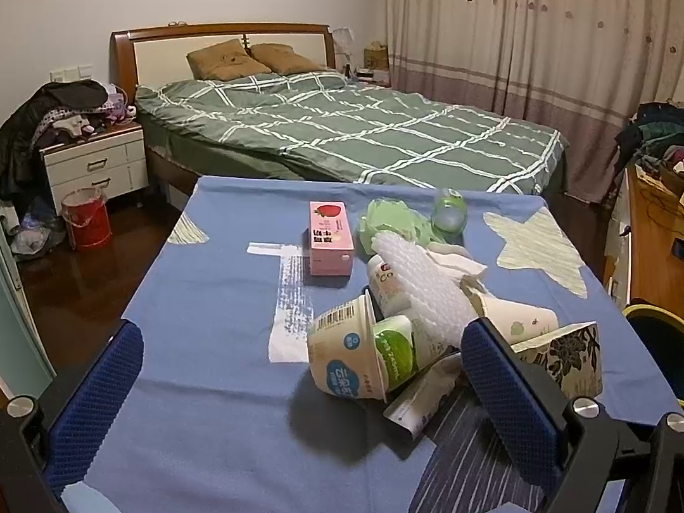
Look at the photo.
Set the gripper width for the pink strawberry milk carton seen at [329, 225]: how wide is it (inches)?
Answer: Around 2.0 in across.
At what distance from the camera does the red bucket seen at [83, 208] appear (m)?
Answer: The depth is 1.680 m.
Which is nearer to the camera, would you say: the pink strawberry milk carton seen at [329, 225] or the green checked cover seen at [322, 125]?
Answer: The pink strawberry milk carton is closer to the camera.
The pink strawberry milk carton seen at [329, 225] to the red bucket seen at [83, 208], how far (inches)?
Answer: About 62.9 in.
